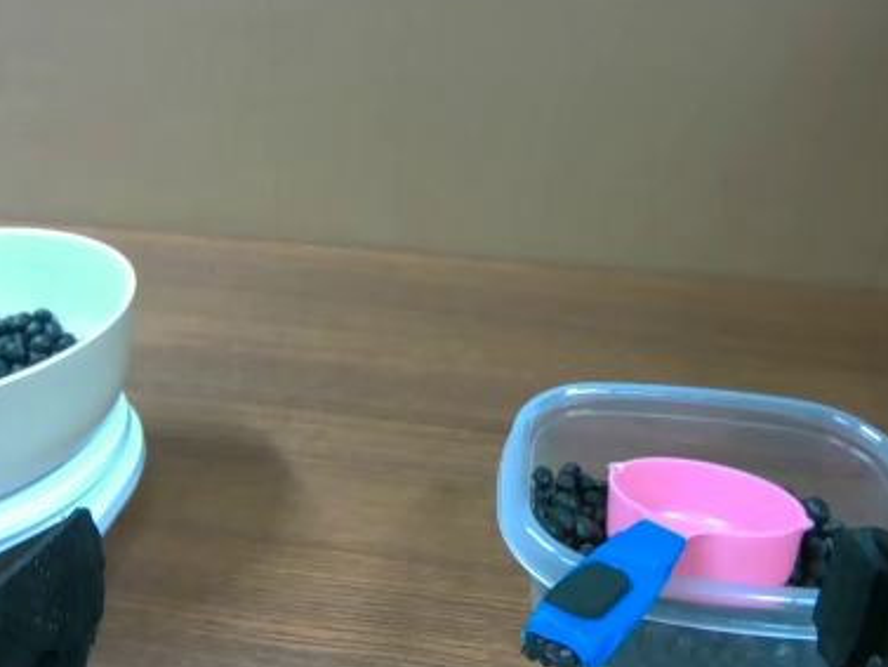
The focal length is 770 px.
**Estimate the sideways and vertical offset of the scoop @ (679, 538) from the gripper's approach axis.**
67mm to the right, 110mm down

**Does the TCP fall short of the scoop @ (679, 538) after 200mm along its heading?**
No

